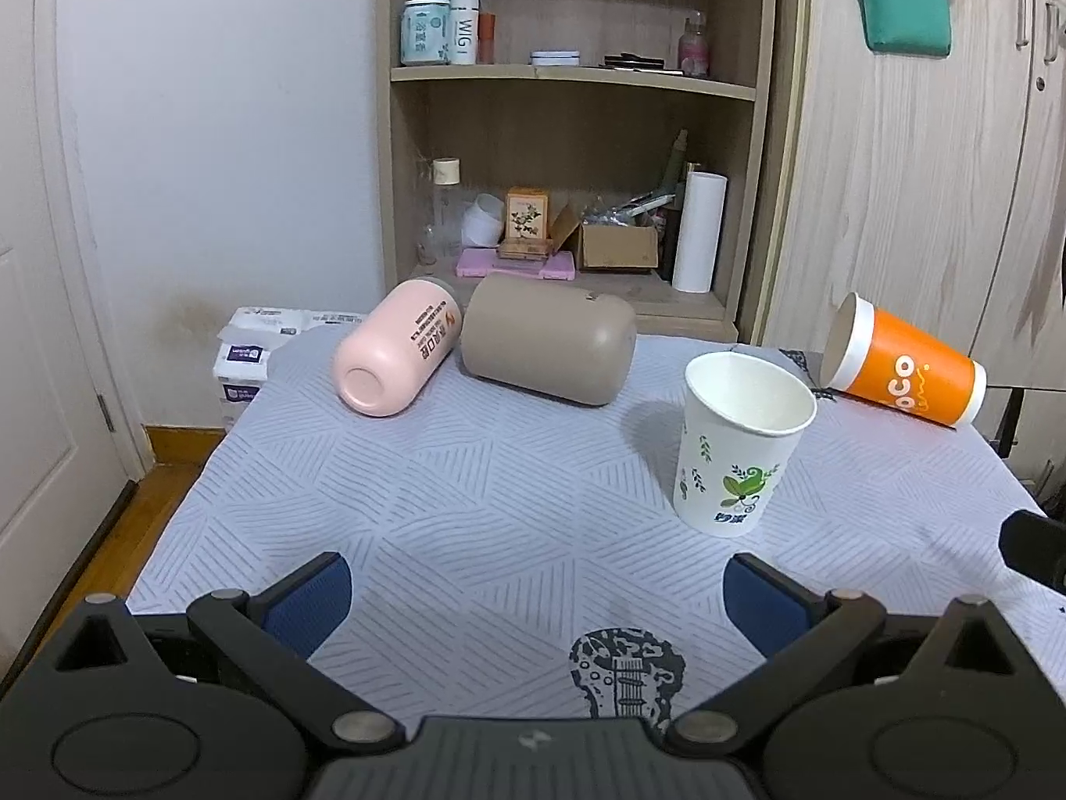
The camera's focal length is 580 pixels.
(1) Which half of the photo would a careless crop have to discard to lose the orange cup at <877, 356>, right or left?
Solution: Right.
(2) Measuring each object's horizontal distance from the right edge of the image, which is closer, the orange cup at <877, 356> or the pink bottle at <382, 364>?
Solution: The orange cup.
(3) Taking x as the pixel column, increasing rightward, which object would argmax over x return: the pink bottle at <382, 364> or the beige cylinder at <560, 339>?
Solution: The beige cylinder.
